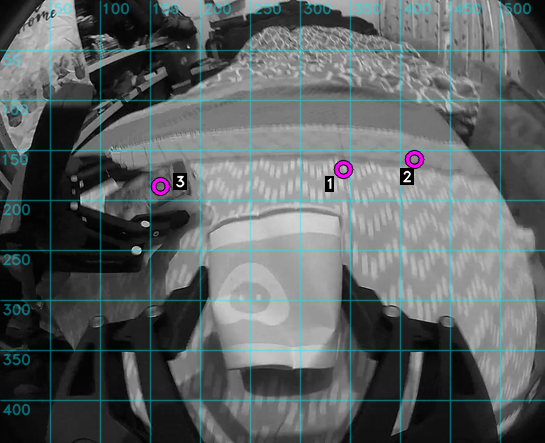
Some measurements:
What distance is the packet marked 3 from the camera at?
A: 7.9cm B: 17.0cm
B
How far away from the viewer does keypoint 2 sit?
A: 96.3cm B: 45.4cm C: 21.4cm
C
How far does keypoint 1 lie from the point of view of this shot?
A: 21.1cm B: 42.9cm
A
